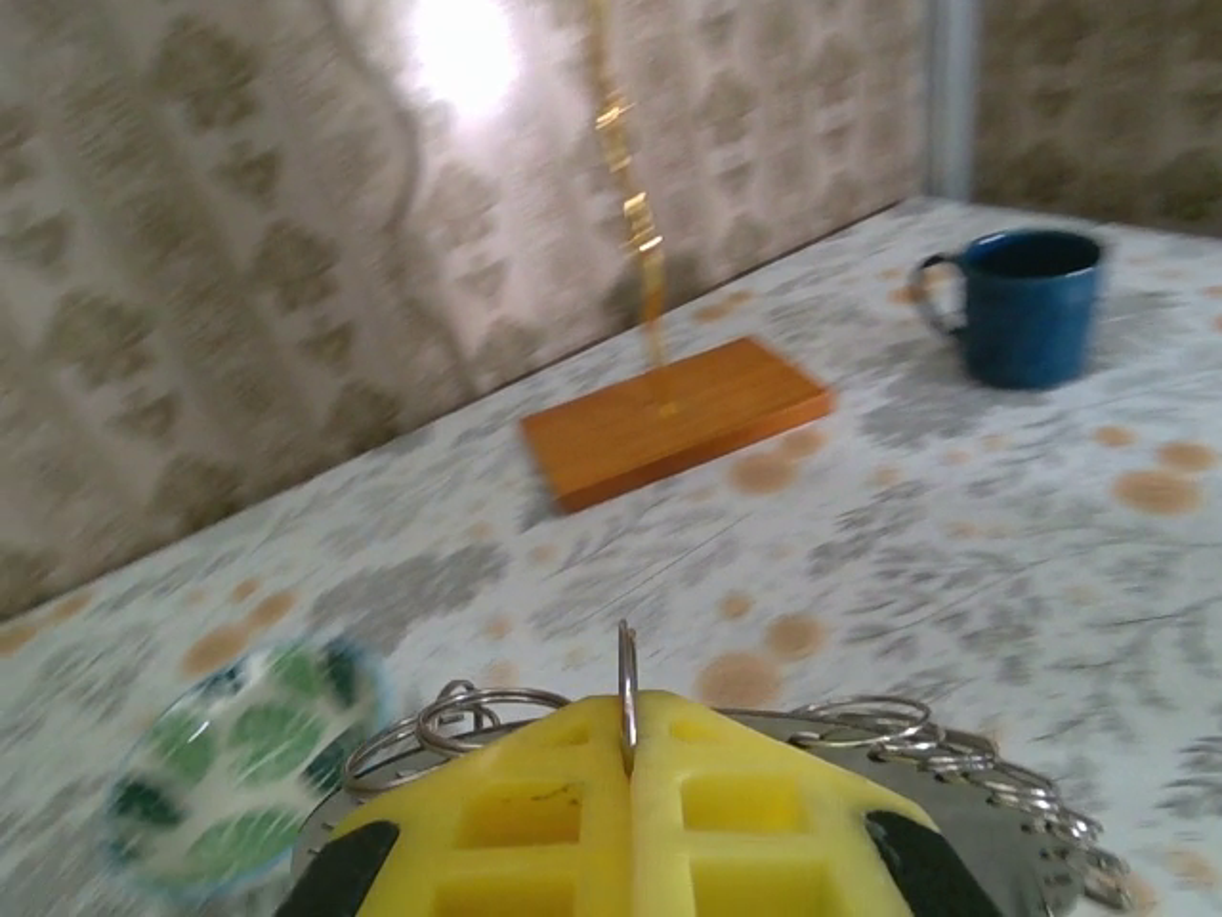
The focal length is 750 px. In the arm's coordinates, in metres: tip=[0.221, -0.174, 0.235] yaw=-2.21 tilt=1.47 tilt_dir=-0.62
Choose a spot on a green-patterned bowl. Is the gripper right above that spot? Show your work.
Green-patterned bowl: pixel (231, 784)
Spot straight below the gripper: below the image
Error right in the image ≈ -0.232 m
Error up in the image ≈ 0.156 m
Image right, in the arm's axes = (cos(yaw), sin(yaw)) = (cos(-2.21), sin(-2.21)) = (-0.597, -0.803)
Image up, in the arm's axes = (-sin(yaw), cos(yaw)) = (0.803, -0.597)
Move = error right · image right + error up · image up = -0.232 · (-0.597, -0.803) + 0.156 · (0.803, -0.597) = (0.264, 0.093) m
Target = tip + move = (0.221, -0.174) + (0.264, 0.093) = (0.485, -0.081) m
Length of the move = √(0.264² + 0.093²) = 0.280 m
Lined up (within 0.02 m)? 0.280 ≥ 0.02, so no
